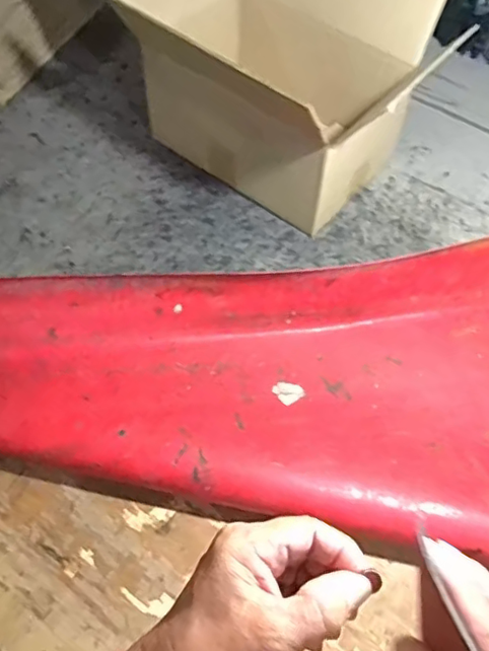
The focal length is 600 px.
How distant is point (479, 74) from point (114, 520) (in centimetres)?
94.7

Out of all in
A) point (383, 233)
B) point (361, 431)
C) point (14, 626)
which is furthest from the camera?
point (383, 233)

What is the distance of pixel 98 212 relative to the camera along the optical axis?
33.56 inches

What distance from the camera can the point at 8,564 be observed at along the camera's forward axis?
0.59 metres

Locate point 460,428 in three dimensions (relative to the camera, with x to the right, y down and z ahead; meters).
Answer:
(0.243, 0.116, 0.671)

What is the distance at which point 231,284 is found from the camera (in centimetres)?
71.1

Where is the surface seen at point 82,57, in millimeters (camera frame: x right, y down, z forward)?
(-280, -465, 1057)

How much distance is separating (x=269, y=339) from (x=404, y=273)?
0.594 feet

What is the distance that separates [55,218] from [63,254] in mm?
66

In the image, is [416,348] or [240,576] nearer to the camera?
[240,576]

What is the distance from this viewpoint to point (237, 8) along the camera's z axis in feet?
2.93

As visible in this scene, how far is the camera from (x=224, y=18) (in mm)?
897

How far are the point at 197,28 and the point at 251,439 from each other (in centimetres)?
61.2

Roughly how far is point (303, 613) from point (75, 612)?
1.236 ft

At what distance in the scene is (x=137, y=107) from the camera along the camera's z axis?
3.221 ft

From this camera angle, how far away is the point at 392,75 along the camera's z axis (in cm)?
80.4

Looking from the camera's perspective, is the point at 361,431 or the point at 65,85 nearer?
the point at 361,431

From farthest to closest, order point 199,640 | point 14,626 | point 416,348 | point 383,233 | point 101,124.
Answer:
1. point 101,124
2. point 383,233
3. point 416,348
4. point 14,626
5. point 199,640

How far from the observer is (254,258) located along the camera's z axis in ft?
2.67

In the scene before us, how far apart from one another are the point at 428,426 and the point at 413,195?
378 millimetres

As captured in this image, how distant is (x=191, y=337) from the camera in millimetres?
733

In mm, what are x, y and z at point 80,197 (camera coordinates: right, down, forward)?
(-234, -183, 868)

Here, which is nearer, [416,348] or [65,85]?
[416,348]
